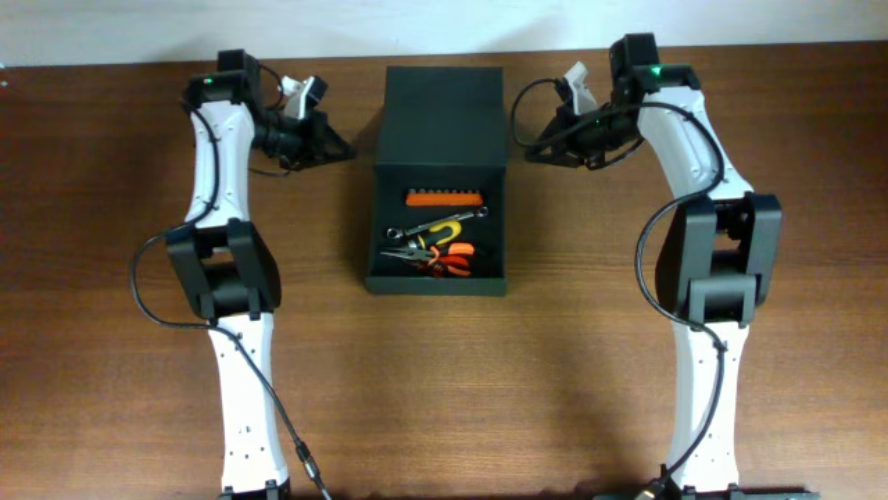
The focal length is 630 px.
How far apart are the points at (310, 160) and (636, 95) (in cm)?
46.3
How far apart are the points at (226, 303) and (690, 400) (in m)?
0.515
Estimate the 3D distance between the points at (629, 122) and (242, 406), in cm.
58.4
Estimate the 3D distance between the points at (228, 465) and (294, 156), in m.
0.435
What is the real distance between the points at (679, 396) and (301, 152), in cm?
59.0
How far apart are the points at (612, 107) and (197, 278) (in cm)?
56.2
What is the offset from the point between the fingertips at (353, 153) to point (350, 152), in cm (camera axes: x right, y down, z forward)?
-0.3, -0.1, -0.9
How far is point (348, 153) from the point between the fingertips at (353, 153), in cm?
1.3
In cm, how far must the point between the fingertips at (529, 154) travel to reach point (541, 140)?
3.3
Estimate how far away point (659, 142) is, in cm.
71.2
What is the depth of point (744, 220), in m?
0.627
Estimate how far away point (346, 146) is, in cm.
97.5
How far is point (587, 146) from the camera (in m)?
0.867
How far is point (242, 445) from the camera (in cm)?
69.4
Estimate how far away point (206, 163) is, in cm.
72.4
